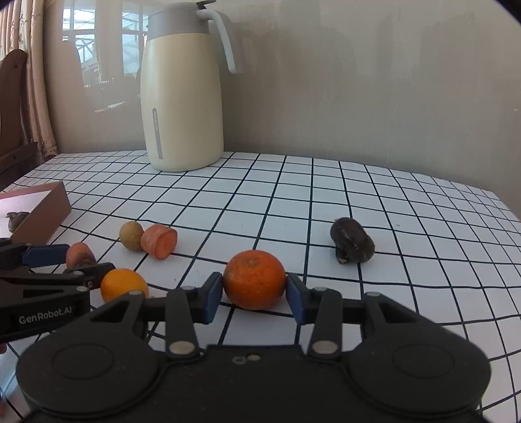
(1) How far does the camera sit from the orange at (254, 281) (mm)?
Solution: ~129 millimeters
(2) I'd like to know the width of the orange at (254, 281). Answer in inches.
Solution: ~1.4 inches
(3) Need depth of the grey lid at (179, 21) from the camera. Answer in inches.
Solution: ~9.5 inches
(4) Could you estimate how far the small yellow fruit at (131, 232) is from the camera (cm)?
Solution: ~19.8 centimeters
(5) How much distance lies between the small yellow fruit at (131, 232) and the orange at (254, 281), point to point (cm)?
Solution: ~13.3 centimeters
